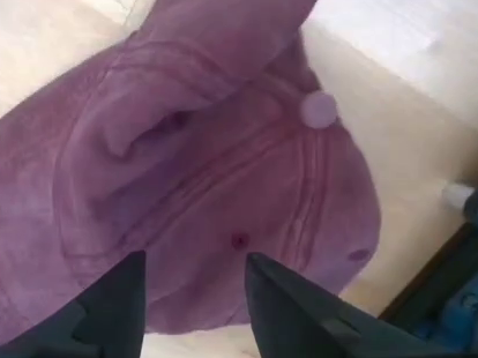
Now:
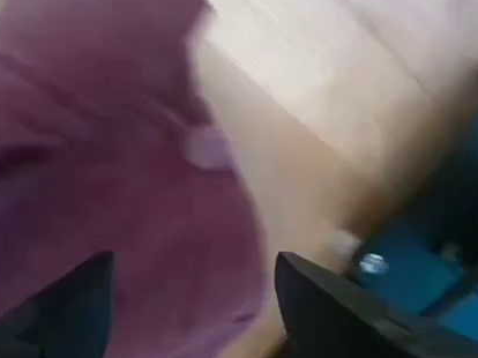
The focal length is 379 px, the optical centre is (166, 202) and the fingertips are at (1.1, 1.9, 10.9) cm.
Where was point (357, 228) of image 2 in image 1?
[472, 179]
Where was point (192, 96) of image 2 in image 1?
[304, 68]
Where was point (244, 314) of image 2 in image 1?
[358, 251]
